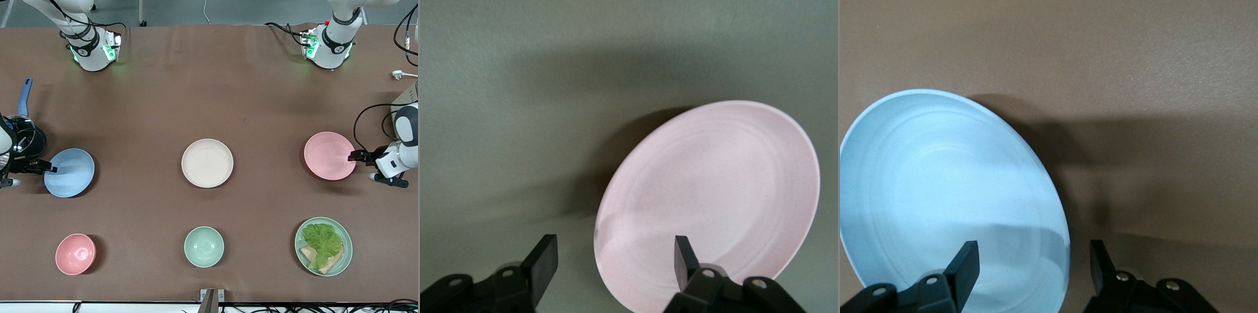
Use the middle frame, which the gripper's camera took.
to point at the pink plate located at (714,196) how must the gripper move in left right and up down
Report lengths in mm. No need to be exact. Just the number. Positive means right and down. [84, -25]
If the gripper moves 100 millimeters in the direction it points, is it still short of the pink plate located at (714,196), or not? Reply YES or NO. NO
